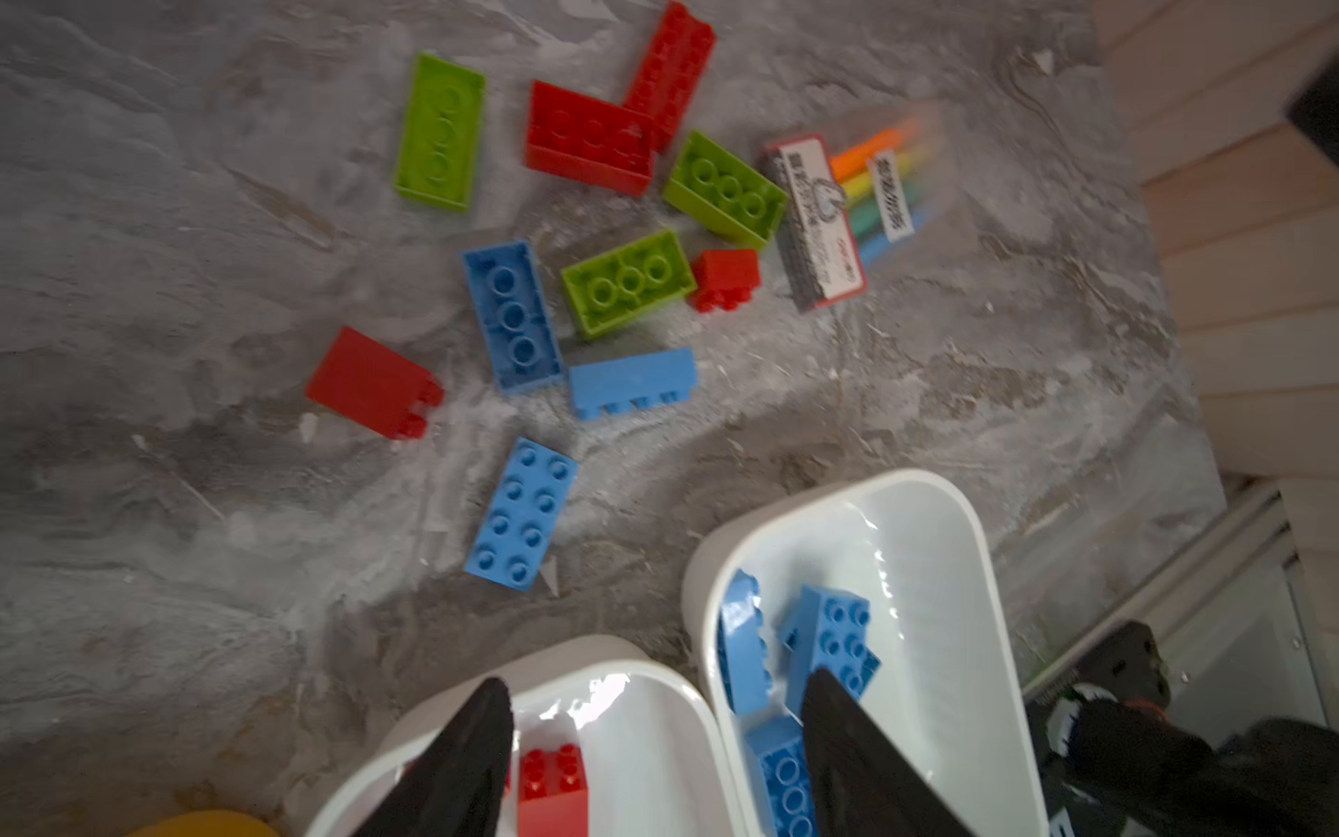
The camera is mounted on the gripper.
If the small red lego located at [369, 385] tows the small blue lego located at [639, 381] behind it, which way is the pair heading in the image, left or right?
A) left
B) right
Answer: A)
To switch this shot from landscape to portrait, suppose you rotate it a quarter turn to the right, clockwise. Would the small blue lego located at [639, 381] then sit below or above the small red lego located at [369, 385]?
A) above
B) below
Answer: B)
